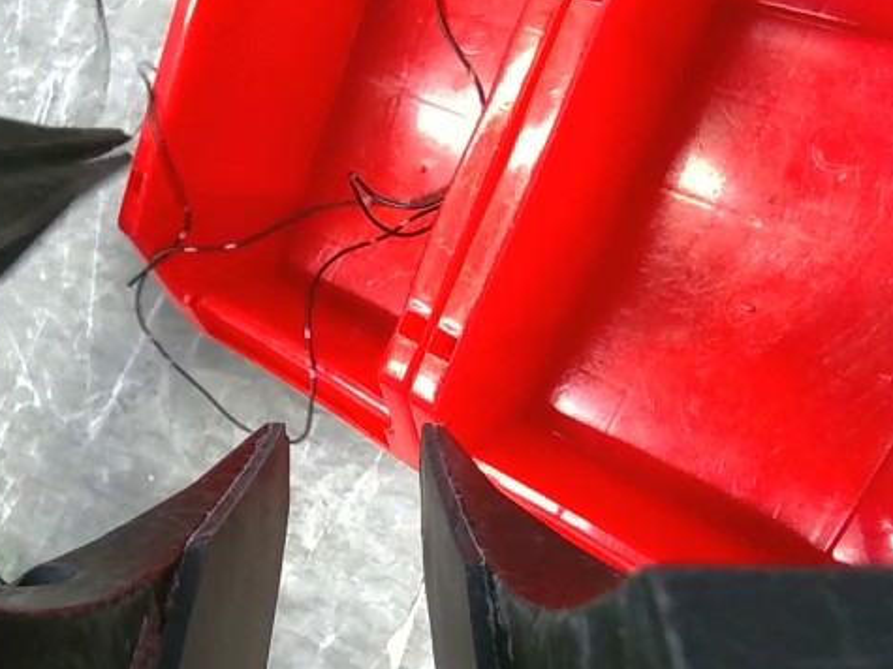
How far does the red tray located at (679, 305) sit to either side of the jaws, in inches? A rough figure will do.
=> right 4 in
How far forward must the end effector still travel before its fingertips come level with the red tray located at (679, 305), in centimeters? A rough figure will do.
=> 8 cm
